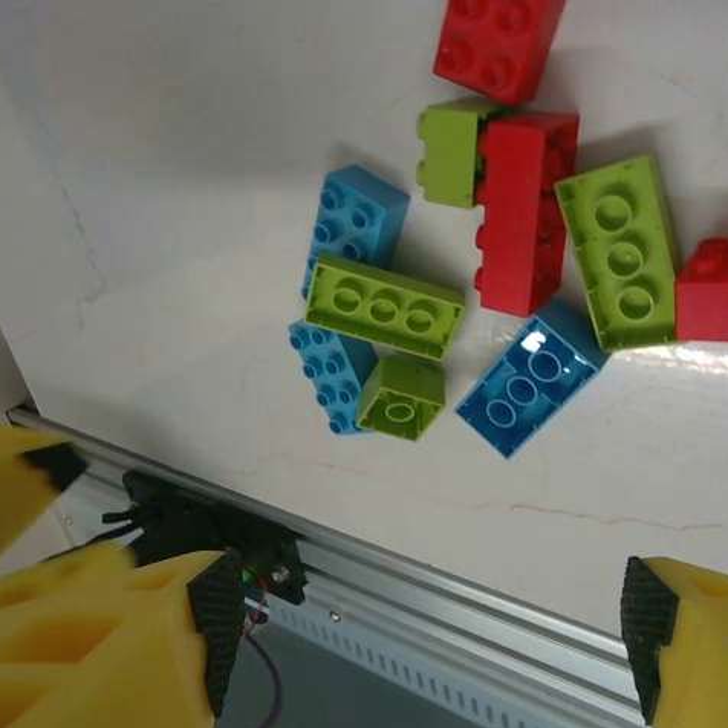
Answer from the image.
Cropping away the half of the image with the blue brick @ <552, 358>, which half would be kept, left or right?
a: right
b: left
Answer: b
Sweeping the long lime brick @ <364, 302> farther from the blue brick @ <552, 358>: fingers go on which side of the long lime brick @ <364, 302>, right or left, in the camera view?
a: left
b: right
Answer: b
